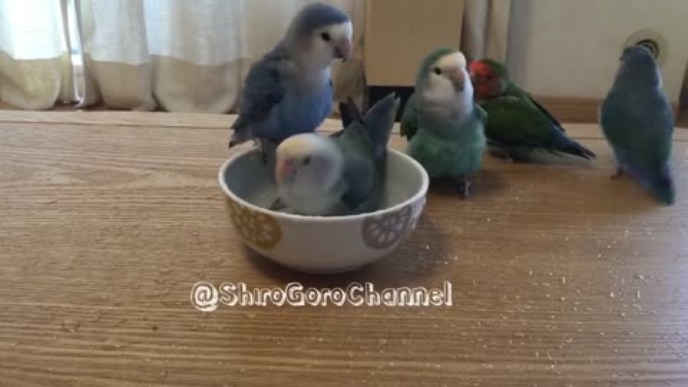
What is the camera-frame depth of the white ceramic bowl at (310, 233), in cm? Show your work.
Edge pixels: (217, 181), (429, 181)
Actual size across the view ≈ 14.1 cm
Apparent size = 429 - 217 = 212 px
Focal length ≈ 690 px
Depth = focal length * actual size / apparent size = 690 * 14.1 / 212 = 45.9 cm
